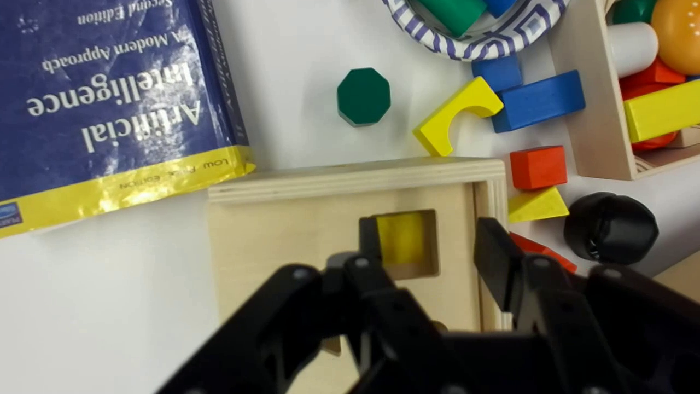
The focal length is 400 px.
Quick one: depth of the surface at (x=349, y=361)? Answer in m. 0.224 m.
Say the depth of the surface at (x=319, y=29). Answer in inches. 12.7 in.
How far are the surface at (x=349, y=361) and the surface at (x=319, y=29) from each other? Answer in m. 0.247 m.
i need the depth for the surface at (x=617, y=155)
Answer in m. 0.289 m.
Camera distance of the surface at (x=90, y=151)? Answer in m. 0.273 m.
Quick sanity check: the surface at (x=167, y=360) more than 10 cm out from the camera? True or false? True.
